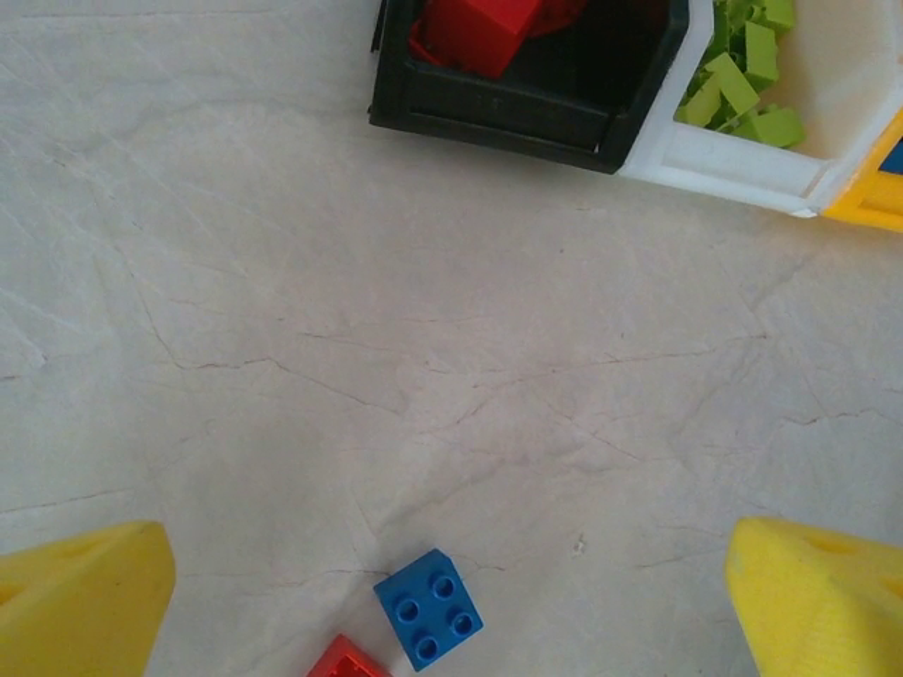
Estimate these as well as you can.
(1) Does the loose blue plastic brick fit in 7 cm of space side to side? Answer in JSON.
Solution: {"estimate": true}
